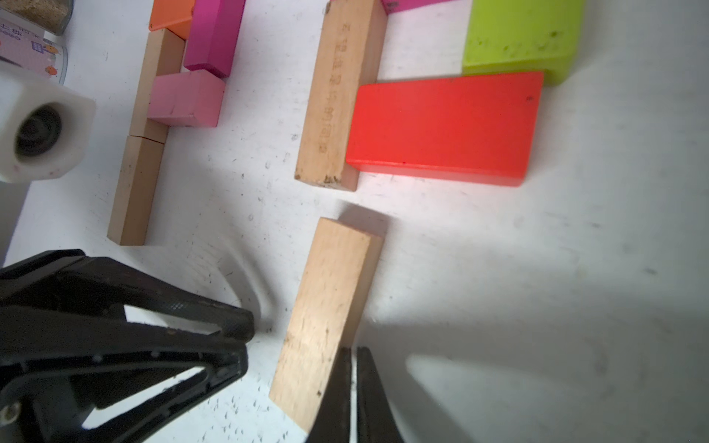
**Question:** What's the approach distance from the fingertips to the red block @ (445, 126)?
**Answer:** 0.024 meters

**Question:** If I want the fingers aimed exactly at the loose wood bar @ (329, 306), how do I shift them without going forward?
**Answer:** left by 0.009 meters / up by 0.017 meters

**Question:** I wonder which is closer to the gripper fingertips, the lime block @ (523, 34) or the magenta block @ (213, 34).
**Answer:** the lime block

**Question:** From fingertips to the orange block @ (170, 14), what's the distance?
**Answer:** 0.239 meters

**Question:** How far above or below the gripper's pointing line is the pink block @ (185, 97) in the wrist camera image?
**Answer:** up by 0.082 meters

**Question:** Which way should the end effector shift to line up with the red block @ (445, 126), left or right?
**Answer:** right

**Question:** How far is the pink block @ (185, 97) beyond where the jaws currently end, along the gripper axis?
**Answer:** 0.107 meters

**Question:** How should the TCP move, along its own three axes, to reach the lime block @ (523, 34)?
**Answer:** right by 0.050 meters / up by 0.101 meters / forward by 0.028 meters

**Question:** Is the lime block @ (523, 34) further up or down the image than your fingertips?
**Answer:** up

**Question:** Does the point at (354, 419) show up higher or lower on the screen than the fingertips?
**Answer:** lower

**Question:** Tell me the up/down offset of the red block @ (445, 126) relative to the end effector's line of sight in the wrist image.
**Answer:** up by 0.076 meters

